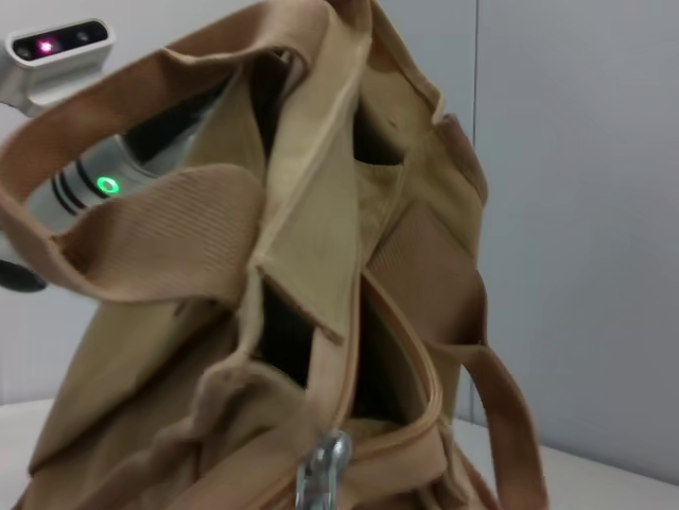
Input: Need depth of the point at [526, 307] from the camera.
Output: The distance from the camera to the point at [526, 307] is 70 centimeters.
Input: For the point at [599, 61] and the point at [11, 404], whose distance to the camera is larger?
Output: Between the point at [599, 61] and the point at [11, 404], the more distant from the lens is the point at [11, 404].
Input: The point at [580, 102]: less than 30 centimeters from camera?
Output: No
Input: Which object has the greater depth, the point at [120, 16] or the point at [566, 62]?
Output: Looking at the point at [120, 16] and the point at [566, 62], the one further back is the point at [120, 16].
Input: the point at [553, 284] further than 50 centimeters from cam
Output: Yes
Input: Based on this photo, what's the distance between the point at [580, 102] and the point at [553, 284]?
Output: From the point at [580, 102] to the point at [553, 284] it is 19 centimeters.
